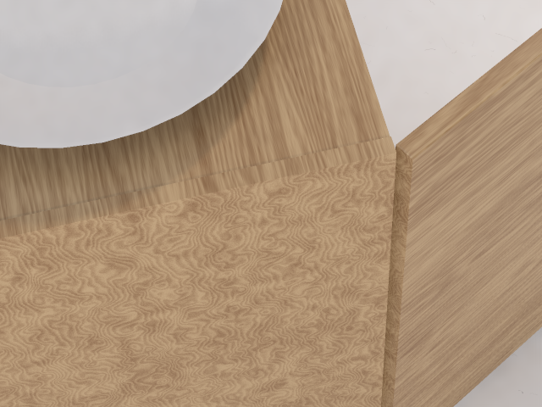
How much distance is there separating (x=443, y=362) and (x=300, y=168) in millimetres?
392

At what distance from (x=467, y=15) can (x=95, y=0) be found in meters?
0.720

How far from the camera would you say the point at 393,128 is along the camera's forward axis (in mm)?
1388

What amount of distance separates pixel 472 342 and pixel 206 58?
44.5 centimetres

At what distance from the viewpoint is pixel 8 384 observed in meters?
0.901

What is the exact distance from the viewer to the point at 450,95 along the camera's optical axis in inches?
55.36

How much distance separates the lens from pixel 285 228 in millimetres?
805

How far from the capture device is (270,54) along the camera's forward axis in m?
0.800

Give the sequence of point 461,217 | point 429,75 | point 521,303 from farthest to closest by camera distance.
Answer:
point 429,75
point 521,303
point 461,217

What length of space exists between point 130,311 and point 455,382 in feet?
1.364

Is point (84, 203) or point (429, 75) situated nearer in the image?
point (84, 203)

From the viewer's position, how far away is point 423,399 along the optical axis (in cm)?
113.0

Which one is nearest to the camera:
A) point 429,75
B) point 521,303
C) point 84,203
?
point 84,203

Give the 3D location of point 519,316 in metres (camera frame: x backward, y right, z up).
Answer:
(-1.174, 0.220, -0.100)

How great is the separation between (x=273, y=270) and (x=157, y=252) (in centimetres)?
8.8

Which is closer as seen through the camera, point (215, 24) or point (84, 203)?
point (84, 203)

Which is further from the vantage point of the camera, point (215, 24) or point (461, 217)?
point (461, 217)

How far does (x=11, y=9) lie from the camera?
823mm

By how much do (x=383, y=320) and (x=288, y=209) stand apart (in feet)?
0.630

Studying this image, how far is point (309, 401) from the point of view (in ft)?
3.427

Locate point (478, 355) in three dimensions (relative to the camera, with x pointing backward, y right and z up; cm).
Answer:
(-116.4, 18.3, -13.4)

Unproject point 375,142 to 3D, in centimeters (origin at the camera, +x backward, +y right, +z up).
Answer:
(-76.4, 6.0, 3.5)

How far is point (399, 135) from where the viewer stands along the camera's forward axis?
1.383m
